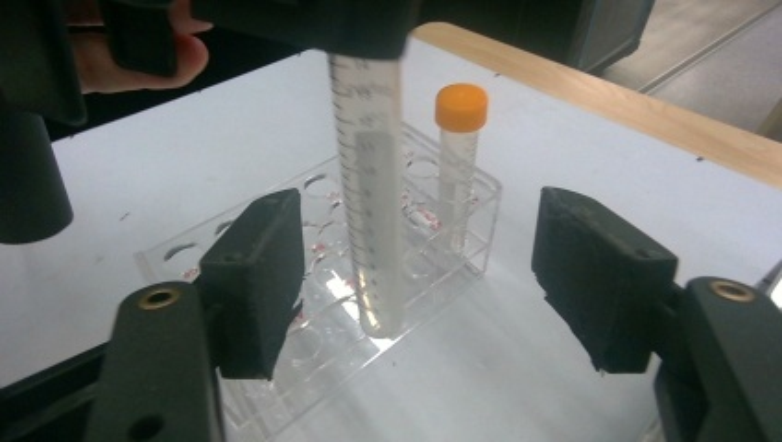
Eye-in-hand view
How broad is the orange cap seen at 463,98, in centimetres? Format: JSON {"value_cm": 1.9}
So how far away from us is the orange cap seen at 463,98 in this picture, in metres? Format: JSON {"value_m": 0.159}
